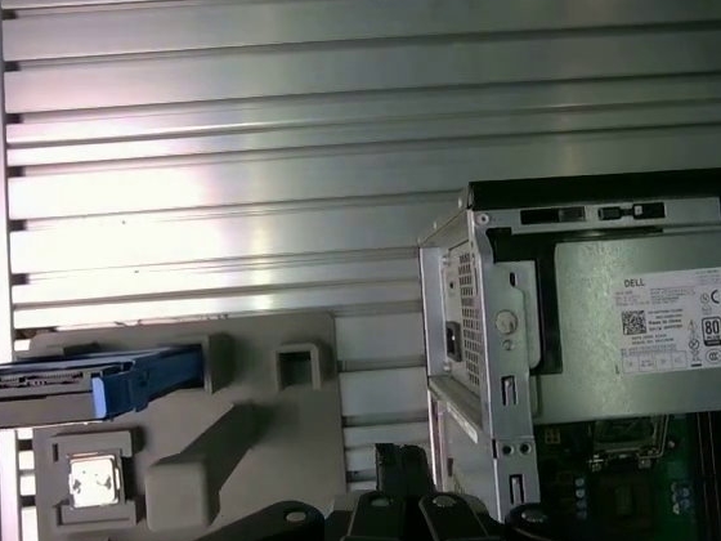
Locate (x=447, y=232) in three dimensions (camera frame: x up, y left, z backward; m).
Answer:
(0.021, -0.048, -0.281)

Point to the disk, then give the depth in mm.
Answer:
[70,385], 215 mm

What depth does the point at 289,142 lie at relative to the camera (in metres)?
0.379

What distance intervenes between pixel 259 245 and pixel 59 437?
0.622 feet

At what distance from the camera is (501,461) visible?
0.196 m

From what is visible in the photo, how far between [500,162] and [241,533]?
1.104ft

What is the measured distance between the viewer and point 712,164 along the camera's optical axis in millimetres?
382

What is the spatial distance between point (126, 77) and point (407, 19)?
0.707 feet

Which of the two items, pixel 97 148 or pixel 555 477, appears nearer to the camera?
pixel 555 477

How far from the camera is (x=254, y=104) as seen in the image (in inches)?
14.99

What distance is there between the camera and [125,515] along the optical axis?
346 mm

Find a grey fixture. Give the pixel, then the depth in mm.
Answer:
[263, 434], 362 mm

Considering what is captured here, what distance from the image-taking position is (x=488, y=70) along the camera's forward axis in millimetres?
384

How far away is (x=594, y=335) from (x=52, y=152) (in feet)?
1.259

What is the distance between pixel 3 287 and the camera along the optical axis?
0.370m

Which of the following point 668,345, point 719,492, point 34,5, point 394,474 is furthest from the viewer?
point 34,5

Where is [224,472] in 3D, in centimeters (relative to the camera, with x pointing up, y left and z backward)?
(-10.4, 7.0, -26.0)

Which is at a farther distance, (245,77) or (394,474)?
(245,77)

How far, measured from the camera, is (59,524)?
0.344 m
